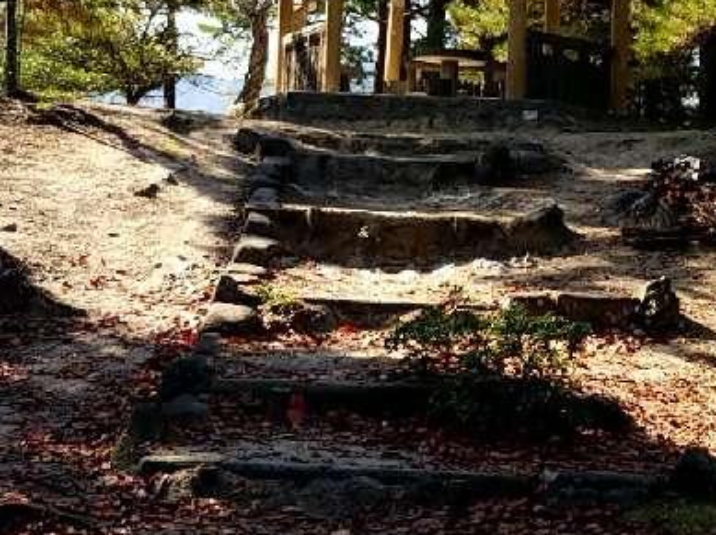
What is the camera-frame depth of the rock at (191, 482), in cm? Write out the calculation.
Edges: (151, 488), (222, 480)
Physical span across the view ≈ 33.7 cm
Span in pixels = sqrt((222 - 151)^2 + (488 - 480)^2) = 71 px
Focal length ≈ 1400 px
Distance from the camera = focal length * physical span / span in pixels = 1400 * 33.7 / 71 = 664.5 cm
